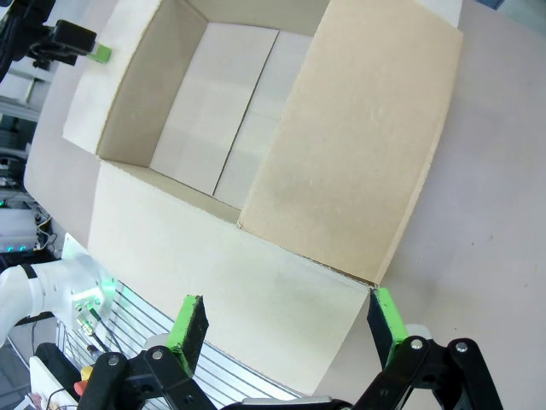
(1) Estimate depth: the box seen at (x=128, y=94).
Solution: approximately 34.8 cm
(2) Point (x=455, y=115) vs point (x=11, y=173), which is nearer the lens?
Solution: point (x=455, y=115)
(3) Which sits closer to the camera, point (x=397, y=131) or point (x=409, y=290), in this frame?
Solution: point (x=397, y=131)
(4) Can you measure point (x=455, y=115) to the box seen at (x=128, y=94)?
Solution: approximately 40.2 cm
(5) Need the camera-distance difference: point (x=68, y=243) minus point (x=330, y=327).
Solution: approximately 44.4 cm
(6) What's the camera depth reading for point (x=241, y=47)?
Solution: approximately 39.2 cm
